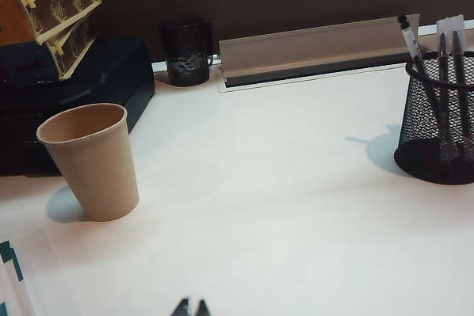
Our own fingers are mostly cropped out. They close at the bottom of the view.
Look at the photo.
### Which way should the end effector shift to line up with the pen container at pixel (434, 153), left or right?
right

### Should you shift left or right to be lined up with the beige cup at pixel (86, 138)?
left

### Along the gripper's axis, how far is the pen container at pixel (434, 153) ahead of the jaws?
approximately 0.234 m

### What forward distance along the gripper's axis separates the fingertips from the beige cup at pixel (86, 138)?
approximately 0.200 m

